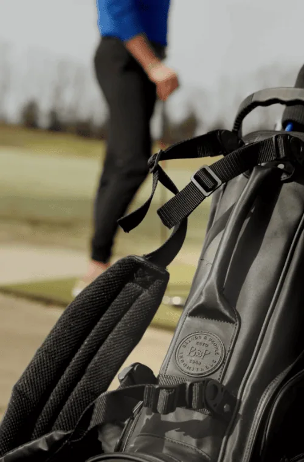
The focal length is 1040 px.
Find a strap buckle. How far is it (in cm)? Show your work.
Position in the image: (190, 398)
Endpoints: (144, 396), (236, 400)
Apparent size = √((236 − 144)² + (400 − 396)²) = 92 px
Actual size ≈ 10.5 cm
Distance = focal length × actual size ÷ apparent size = 1040 × 10.5 ÷ 92 = 118.7 cm
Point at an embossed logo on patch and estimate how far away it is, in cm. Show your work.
Position in the image: (200, 354)
Endpoints: (177, 364), (222, 344)
Apparent size = √((222 − 177)² + (364 − 344)²) = 49 px
Actual size ≈ 5.9 cm
Distance = focal length × actual size ÷ apparent size = 1040 × 5.9 ÷ 49 = 125.2 cm
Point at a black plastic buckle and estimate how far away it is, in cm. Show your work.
Position in the image: (219, 399)
Endpoints: (208, 381), (230, 417)
Apparent size = √((230 − 208)² + (417 − 381)²) = 42 px
Actual size ≈ 4.8 cm
Distance = focal length × actual size ÷ apparent size = 1040 × 4.8 ÷ 42 = 118.9 cm
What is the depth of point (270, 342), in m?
1.21
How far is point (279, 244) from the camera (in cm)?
125.4
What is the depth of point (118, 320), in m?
1.32
